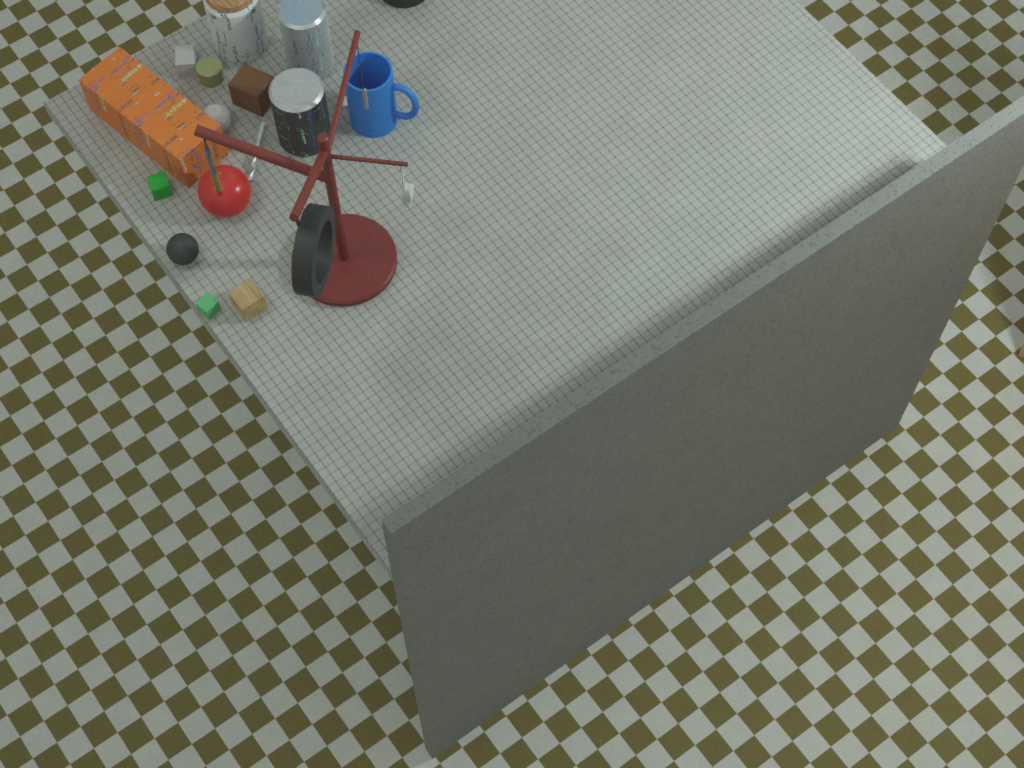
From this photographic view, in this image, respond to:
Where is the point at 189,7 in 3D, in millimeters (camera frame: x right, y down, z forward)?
(-653, -762, 3291)

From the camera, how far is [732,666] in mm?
2660

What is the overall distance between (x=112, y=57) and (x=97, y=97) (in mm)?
64

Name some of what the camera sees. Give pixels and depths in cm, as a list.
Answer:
- mug (377, 96): 217.7 cm

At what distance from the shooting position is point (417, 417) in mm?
2060

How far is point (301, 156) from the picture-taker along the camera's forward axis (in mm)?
2236

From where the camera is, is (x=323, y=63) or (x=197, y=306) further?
(x=323, y=63)

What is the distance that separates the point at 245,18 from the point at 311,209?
484 mm

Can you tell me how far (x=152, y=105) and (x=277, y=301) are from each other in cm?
32.7

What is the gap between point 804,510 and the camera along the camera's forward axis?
2.785 meters

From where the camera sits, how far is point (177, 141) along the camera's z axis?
7.123 feet

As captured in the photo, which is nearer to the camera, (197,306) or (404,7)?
(197,306)

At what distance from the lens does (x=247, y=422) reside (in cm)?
286.4

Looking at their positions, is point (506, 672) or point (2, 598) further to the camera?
point (2, 598)

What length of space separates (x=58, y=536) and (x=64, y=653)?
210mm

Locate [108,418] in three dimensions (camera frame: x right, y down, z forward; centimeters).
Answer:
(-71.2, 6.1, 286.9)

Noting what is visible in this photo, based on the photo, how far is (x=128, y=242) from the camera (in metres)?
3.036

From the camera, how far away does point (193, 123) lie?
2185mm
